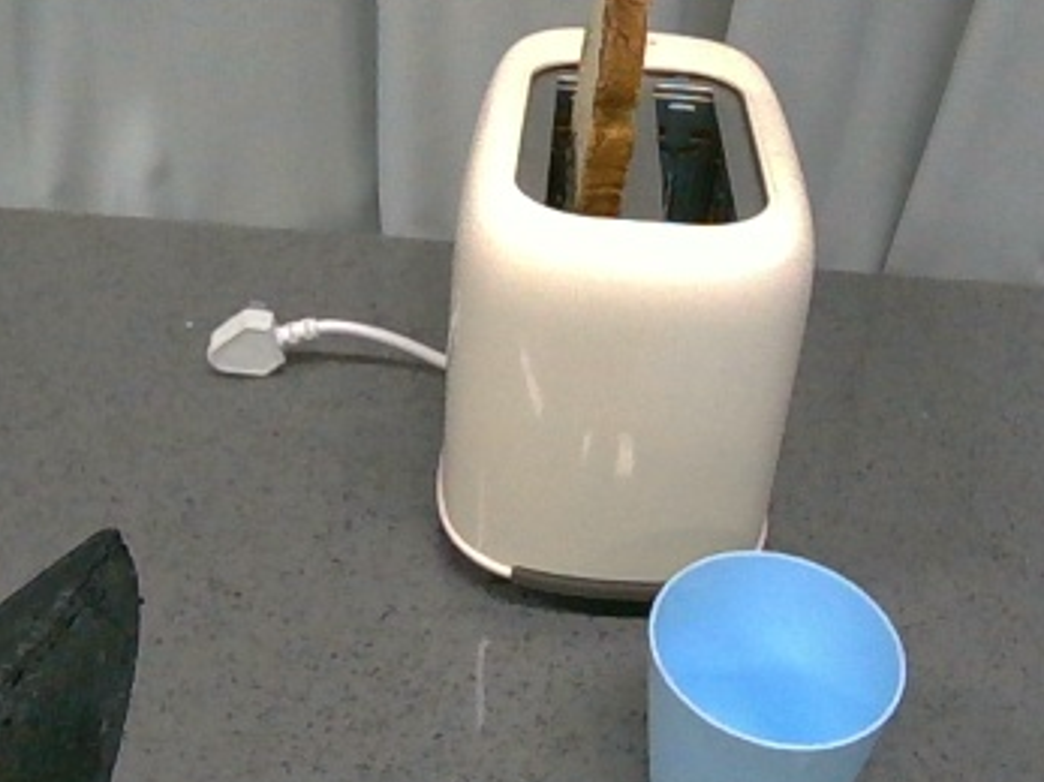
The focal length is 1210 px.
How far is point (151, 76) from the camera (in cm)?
71.0
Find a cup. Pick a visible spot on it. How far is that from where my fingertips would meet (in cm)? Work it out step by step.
Where the fingertips would meet: at (640, 575), depth ~ 10.2 cm
Cup: at (777, 669), depth ~ 40.7 cm
Ahead = object depth - fingertip depth = 40.7 - 10.2 = 30.5 cm
Right of the fingertips ~ 7.7 cm
Down from the fingertips ~ 8.7 cm
Straight-line distance = sqrt(ahead**2 + right**2 + down**2) = sqrt(30.5**2 + 7.7**2 + 8.7**2) = 32.6 cm
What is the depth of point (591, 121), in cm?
41.5
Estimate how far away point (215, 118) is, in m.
0.723
